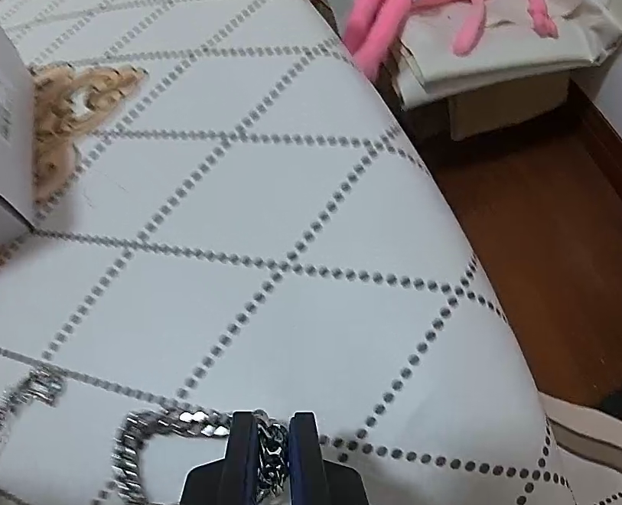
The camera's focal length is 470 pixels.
Pixel [525, 340] is further than pixel [73, 395] by how much, in cm? About 41.3cm.
How far is pixel [474, 395] from pixel [258, 267], in cm? About 8.6cm.
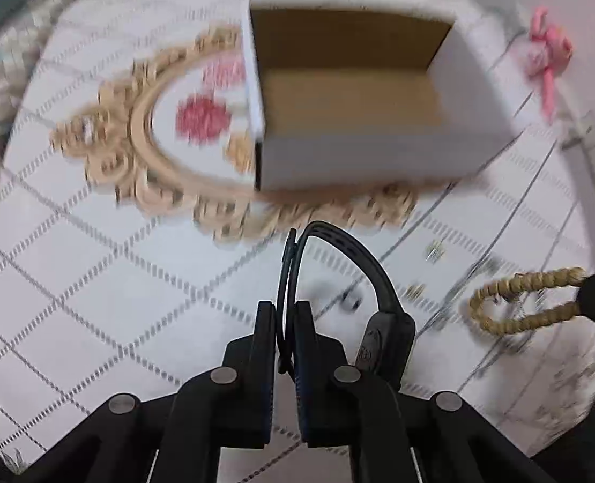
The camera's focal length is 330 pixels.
Pixel [514, 391] is further than pixel [38, 344] by how much, in cm? About 3.3cm.
How far is pixel [397, 171] from pixel [318, 285], in cm? About 9.2cm.
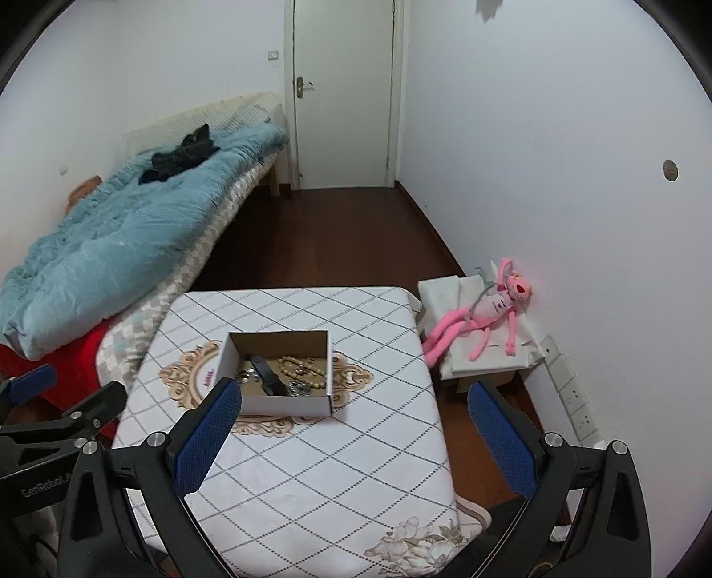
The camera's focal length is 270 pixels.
Pixel [199, 128] is further than pixel [197, 223] by how much, in cm? About 65.4cm.
How far is pixel [357, 385] from pixel [431, 180], in cm? About 146.9cm.
